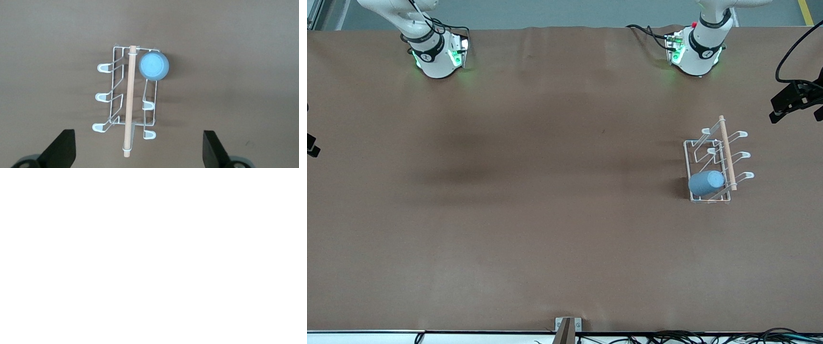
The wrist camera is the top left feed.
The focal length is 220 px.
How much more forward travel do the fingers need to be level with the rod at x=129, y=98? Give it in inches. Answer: Along the gripper's pointing direction, the rod at x=129, y=98 lies ahead of the fingertips by 12.0 inches.
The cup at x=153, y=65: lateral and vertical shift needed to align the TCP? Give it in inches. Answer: To aim the arm at the cup at x=153, y=65, jog it 0.5 inches to the right and 1.0 inches up.
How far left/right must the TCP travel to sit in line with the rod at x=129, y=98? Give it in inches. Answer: The left/right displacement of the rod at x=129, y=98 relative to the tool tip is 1.6 inches to the left.
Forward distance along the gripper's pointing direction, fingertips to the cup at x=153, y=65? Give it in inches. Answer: The along-axis distance from the fingertips to the cup at x=153, y=65 works out to 12.6 inches.
